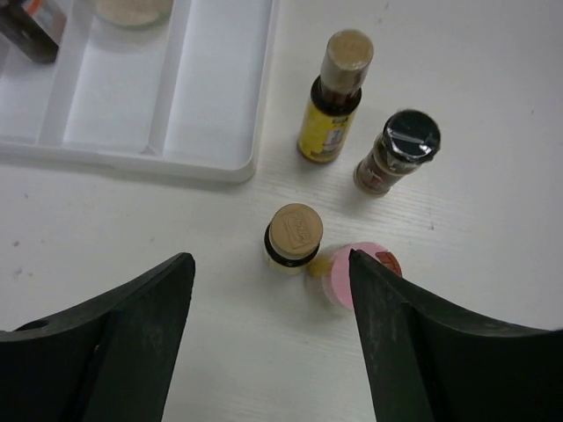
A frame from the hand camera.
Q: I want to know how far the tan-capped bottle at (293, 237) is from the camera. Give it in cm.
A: 17.6 centimetres
